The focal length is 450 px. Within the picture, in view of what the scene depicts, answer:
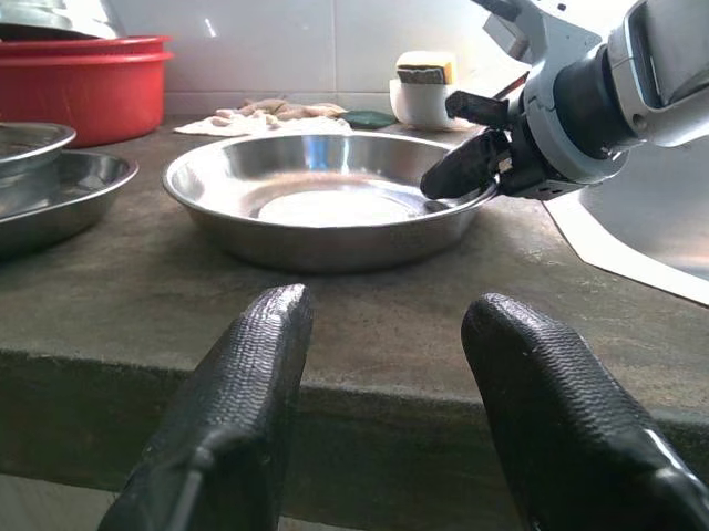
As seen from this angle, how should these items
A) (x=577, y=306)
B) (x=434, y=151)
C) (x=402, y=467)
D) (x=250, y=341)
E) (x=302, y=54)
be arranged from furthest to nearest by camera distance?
(x=302, y=54)
(x=434, y=151)
(x=577, y=306)
(x=402, y=467)
(x=250, y=341)

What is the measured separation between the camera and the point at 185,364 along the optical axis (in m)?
0.158

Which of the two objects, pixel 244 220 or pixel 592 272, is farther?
pixel 592 272

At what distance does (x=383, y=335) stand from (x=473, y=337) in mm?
78

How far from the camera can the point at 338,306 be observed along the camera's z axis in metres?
0.191

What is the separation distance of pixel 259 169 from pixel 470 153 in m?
0.145

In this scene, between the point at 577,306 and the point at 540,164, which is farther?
the point at 540,164

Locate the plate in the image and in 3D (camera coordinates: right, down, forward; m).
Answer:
(320, 206), at (-0.027, -0.037, 0.299)

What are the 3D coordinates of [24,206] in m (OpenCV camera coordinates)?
(-0.177, -0.029, 0.235)

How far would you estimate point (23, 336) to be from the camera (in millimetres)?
173

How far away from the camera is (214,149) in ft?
0.940

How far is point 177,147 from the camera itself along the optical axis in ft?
1.629

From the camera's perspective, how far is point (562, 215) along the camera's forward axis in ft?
0.959

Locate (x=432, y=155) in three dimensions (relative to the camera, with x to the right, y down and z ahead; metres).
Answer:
(0.050, -0.074, 0.312)

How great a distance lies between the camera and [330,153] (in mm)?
334

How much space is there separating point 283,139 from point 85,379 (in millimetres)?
209

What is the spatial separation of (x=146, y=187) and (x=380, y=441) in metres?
0.291

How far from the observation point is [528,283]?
0.211 meters
